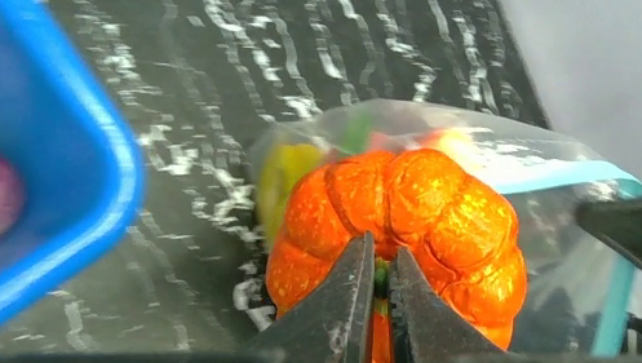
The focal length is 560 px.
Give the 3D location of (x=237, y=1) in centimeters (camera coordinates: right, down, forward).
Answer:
(-6.9, -15.0, 47.8)

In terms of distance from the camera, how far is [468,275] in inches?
5.79

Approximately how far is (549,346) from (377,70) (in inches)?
13.43

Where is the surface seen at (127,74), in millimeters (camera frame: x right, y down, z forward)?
(-134, -75, 410)

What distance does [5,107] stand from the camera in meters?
0.293

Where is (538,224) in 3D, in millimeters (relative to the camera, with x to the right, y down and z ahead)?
(115, 23, 285)

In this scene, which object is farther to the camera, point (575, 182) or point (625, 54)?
point (625, 54)

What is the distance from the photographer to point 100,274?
37.5 centimetres

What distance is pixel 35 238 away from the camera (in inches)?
10.74

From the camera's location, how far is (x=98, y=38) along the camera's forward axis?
40.3 cm

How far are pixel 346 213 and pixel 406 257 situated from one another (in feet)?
0.118

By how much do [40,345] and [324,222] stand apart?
0.268 metres

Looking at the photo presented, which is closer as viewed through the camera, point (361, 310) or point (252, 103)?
point (361, 310)

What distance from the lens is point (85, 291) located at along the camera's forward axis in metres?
0.368

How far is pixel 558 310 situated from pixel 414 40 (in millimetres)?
384

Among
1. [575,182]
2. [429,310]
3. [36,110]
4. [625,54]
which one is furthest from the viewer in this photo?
[625,54]

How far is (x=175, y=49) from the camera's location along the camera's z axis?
435mm

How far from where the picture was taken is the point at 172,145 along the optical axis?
420 mm

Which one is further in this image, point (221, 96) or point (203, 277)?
point (221, 96)

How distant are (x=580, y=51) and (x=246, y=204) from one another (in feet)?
1.778

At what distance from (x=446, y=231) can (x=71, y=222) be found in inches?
7.28

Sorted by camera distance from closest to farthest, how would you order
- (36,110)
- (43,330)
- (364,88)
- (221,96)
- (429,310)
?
(429,310) → (36,110) → (43,330) → (221,96) → (364,88)

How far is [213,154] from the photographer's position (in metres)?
0.439
